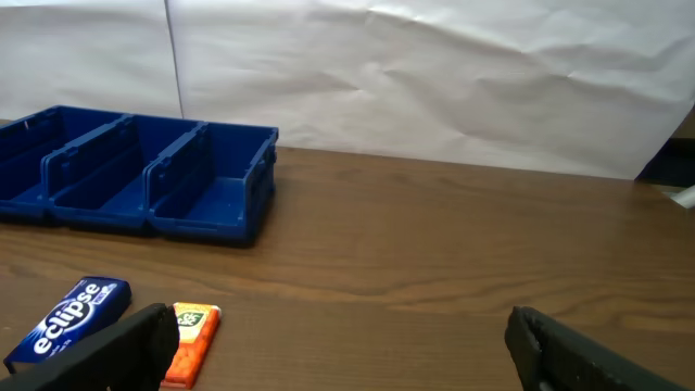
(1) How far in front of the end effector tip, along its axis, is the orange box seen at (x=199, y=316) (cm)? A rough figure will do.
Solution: ~12 centimeters.
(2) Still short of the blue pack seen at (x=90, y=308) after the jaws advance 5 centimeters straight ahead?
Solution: Yep.
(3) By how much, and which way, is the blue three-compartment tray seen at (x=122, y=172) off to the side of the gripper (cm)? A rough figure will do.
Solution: Left: 28 centimeters.
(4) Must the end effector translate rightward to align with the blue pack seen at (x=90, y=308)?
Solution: Nope.
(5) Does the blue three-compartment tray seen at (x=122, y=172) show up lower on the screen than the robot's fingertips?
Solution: Nope.
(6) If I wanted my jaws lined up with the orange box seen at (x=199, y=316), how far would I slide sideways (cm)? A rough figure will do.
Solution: Left: 12 centimeters.
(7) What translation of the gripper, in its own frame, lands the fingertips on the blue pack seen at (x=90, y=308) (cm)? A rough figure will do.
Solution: Left: 19 centimeters, down: 12 centimeters, forward: 11 centimeters.
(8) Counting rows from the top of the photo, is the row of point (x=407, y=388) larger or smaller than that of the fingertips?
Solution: Larger.
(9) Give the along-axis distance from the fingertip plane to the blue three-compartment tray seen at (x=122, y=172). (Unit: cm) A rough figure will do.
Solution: ~32 centimeters.
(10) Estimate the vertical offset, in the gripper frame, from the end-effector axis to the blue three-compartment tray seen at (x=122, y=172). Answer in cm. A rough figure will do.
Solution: Down: 10 centimeters.
